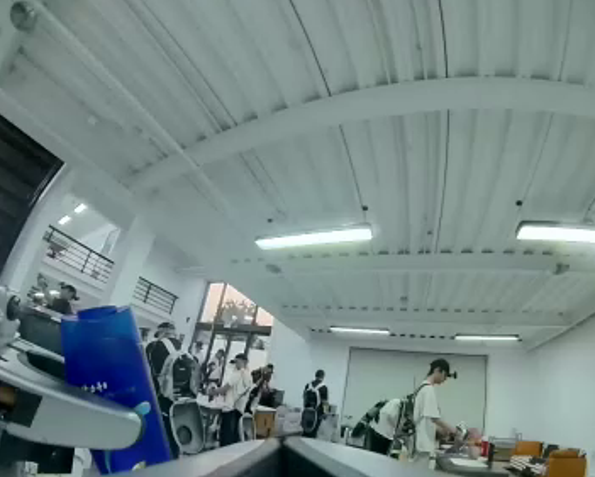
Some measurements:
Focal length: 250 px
> Tell me the distance from the camera to the bottle located at x=112, y=382. Measure in m. Roughly is fine.
1.5
> Is the surface at x=404, y=289 more distant from the camera than 8 m? Return a boolean.
False
> Check whether the surface at x=160, y=194 lies at a greater depth than the surface at x=480, y=214. Return a boolean.
True
> How far does the surface at x=134, y=187 lie from the point of view of this shot in m? Roughly is fine.
2.6
